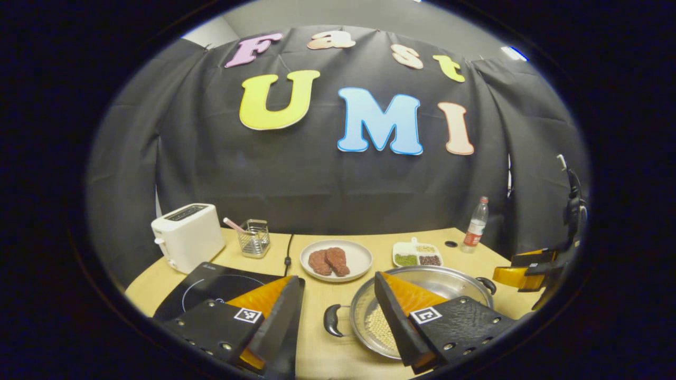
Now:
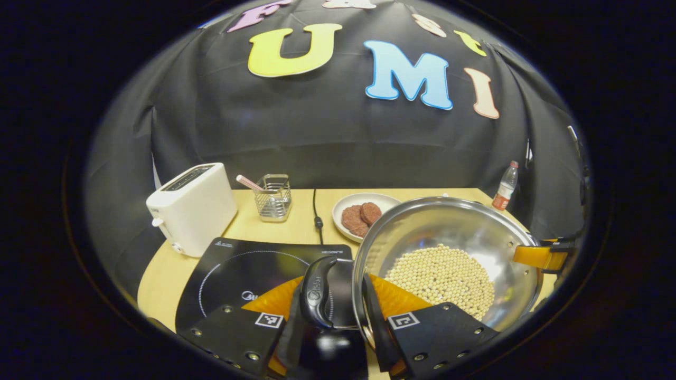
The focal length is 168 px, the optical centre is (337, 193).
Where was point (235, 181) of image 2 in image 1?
[223, 222]
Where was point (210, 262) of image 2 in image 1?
[196, 278]
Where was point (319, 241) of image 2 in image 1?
[285, 274]
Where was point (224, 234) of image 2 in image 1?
[211, 261]
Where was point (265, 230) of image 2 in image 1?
[245, 263]
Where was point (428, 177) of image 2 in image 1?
[400, 222]
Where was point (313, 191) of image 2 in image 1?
[291, 236]
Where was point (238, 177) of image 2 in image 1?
[225, 219]
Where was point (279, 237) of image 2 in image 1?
[256, 269]
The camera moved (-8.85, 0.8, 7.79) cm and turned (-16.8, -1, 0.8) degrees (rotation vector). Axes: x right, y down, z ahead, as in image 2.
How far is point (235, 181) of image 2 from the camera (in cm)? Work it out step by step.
In image 1: (223, 222)
Lens distortion: too large to triangulate
Estimated depth ≈ 58.6 cm
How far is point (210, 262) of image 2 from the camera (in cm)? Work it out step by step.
In image 1: (196, 278)
Lens distortion: too large to triangulate
Estimated depth ≈ 21.8 cm
